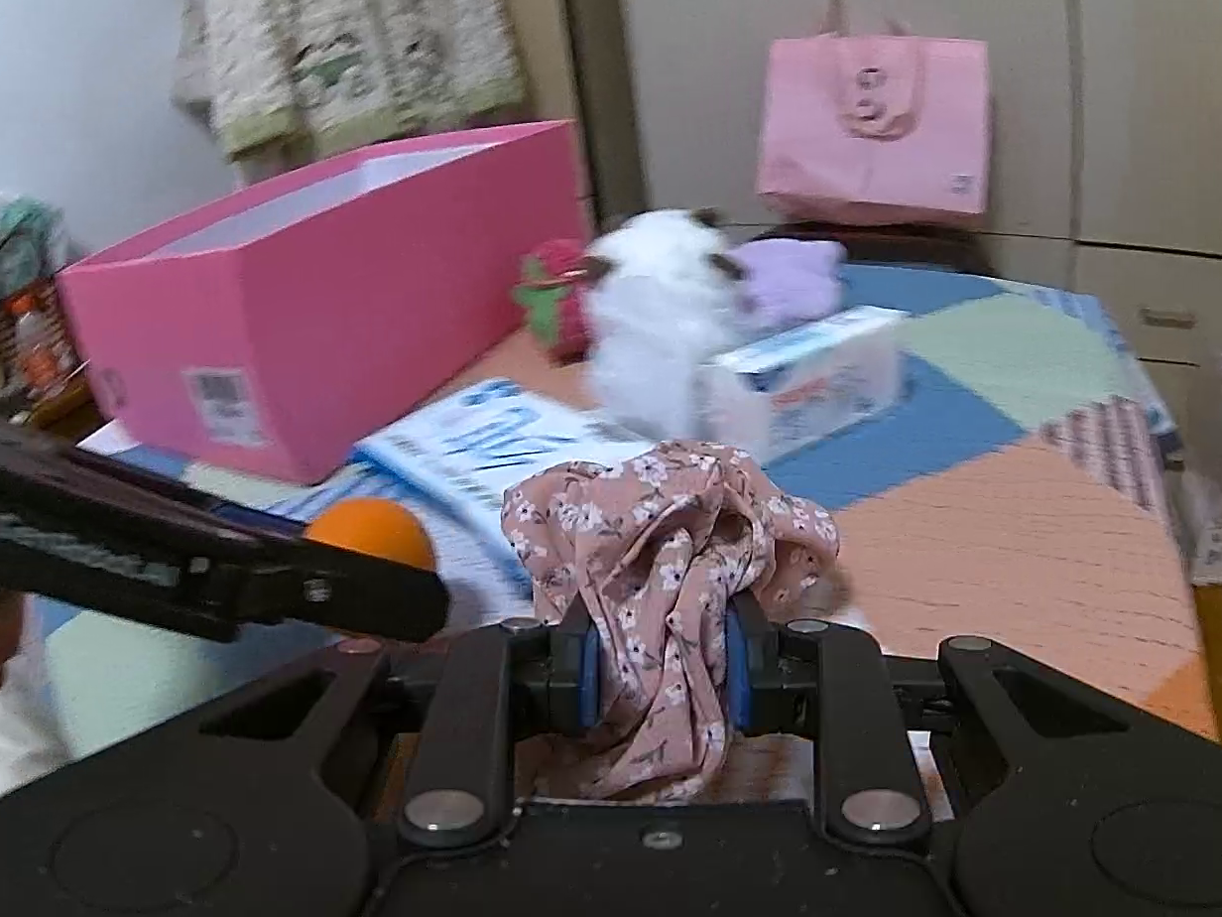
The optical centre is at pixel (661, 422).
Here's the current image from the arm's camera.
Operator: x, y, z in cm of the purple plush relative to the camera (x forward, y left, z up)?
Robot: (36.7, -6.7, 7.8)
